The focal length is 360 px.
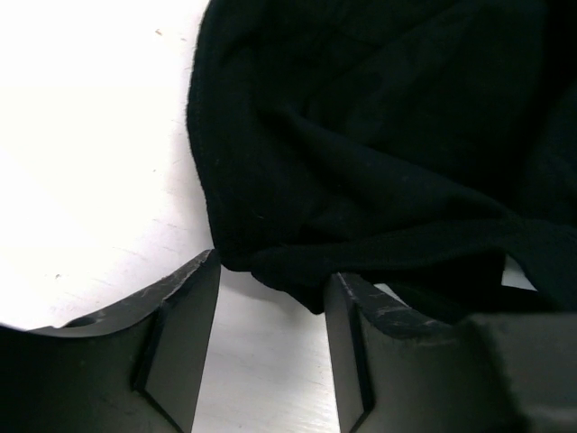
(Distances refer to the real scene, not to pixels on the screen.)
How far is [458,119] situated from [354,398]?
134 mm

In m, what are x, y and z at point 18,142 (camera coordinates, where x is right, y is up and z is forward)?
(-0.132, 0.039, 0.175)

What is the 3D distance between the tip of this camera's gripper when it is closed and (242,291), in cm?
3.4

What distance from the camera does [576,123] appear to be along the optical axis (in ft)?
0.458

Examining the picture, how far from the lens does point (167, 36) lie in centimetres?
17.2

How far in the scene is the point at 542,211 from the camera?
14.6 cm

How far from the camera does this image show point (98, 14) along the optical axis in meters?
0.173

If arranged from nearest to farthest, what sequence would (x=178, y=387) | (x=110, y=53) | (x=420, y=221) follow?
(x=178, y=387) → (x=420, y=221) → (x=110, y=53)

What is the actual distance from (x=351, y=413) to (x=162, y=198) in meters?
0.130

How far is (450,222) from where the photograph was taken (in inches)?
5.65

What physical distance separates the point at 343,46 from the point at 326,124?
36mm

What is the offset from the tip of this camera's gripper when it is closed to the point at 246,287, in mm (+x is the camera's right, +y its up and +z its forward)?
(-12, -16, 25)

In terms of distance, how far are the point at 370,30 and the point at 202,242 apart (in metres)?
0.126

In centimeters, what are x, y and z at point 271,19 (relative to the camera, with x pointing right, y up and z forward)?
(-0.4, 9.1, 15.9)

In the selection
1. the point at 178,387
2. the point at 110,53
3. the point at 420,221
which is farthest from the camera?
the point at 110,53

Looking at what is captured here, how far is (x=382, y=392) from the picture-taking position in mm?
64

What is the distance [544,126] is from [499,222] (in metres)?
0.046

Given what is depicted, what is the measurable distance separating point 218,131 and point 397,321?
110mm

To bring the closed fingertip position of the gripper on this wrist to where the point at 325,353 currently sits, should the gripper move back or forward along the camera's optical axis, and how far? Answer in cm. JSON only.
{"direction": "forward", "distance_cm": 2.5}

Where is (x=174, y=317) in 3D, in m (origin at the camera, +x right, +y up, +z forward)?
(-0.028, -0.025, 0.091)

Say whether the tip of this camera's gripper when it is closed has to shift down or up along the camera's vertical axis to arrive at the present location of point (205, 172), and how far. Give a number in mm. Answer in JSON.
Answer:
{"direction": "up", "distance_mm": 37}

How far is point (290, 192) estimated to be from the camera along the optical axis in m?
0.153

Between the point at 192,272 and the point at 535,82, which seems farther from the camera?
the point at 535,82

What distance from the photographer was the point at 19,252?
0.177 metres

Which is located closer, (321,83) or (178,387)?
(178,387)

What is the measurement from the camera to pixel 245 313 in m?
0.175

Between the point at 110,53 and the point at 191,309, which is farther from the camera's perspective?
the point at 110,53
